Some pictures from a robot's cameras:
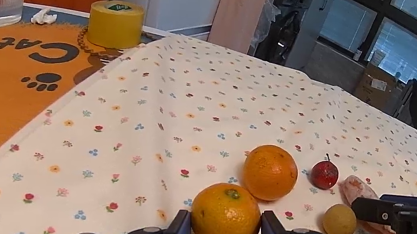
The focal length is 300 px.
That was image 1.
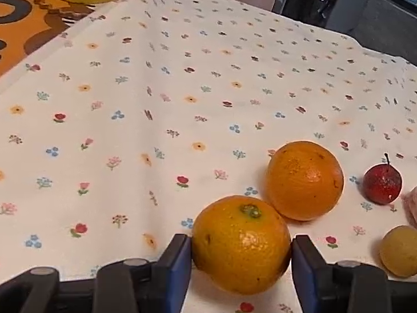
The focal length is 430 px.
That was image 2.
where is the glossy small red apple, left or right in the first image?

right

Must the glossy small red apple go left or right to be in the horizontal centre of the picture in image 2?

left

